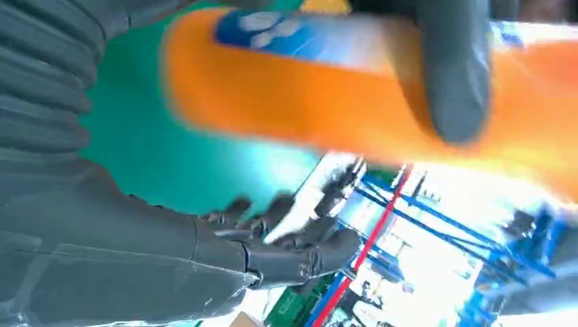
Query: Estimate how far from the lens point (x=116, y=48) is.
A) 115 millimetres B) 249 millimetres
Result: B) 249 millimetres
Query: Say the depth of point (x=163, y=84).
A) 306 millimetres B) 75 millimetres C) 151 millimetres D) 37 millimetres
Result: A) 306 millimetres
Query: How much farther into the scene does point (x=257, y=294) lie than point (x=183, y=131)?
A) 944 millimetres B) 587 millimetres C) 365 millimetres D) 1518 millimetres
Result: B) 587 millimetres
